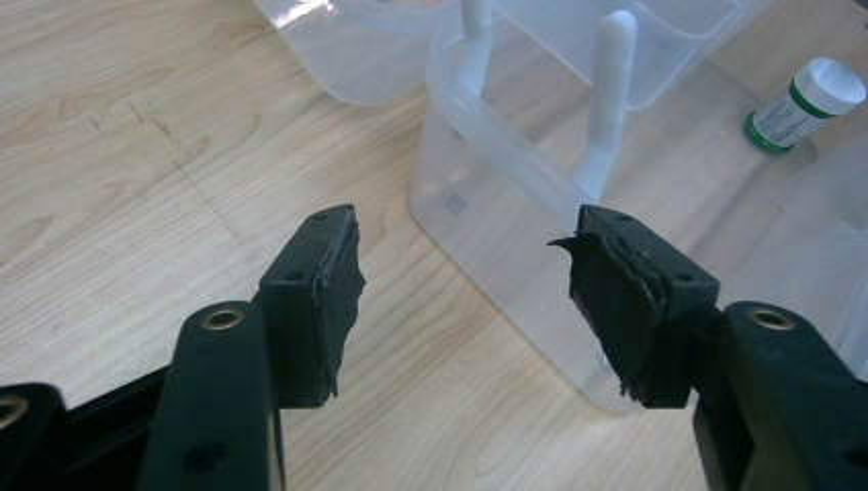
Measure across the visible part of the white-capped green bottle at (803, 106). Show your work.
True size ≈ 3.3 cm
Endpoints: (788, 85), (817, 125)
Size in pixels = √((817 − 788)² + (125 − 85)²) = 49 px
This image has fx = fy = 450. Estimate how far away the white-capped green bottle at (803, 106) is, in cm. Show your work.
Depth = focal length × true size / size in pixels = 450 × 3.3 / 49 = 30.3 cm
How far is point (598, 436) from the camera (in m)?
0.21
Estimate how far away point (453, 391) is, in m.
0.21
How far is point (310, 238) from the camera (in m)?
0.09
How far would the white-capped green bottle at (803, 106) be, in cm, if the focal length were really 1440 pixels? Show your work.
Depth = focal length × true size / size in pixels = 1440 × 3.3 / 49 = 97.0 cm
